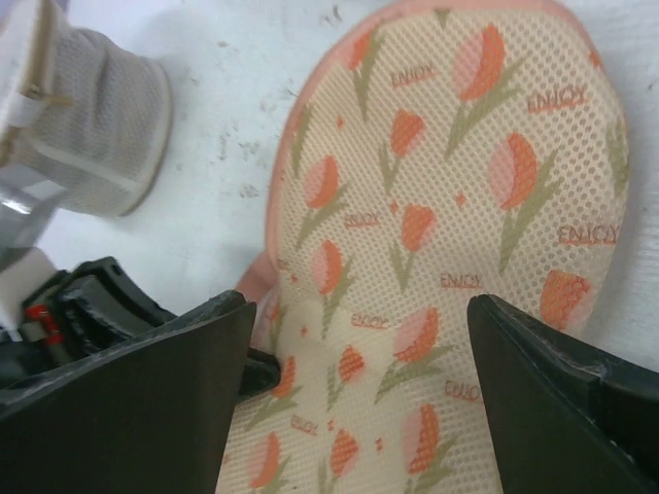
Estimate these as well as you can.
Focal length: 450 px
Q1. How far should the hand move laterally to line up with the white basket located at 69,113, in inches? Round it.
A1. Left by 9 inches

Q2. Say the depth of the white basket located at 69,113. I need it in inches. Round it.
A2. 13 inches

